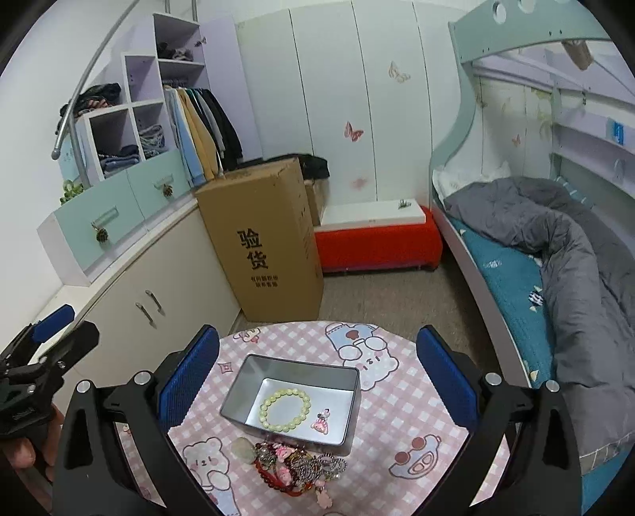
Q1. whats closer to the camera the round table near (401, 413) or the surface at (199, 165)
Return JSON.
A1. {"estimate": "round table near (401, 413)"}

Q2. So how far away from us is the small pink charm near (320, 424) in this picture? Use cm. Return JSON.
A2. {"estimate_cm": 25.4}

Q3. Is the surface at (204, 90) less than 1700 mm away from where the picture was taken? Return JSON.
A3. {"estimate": true}

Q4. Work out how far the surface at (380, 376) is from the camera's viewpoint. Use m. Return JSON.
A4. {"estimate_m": 0.298}

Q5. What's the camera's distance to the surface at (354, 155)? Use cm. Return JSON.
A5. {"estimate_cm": 148.8}

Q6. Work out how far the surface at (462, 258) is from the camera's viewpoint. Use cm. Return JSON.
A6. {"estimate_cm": 103.6}

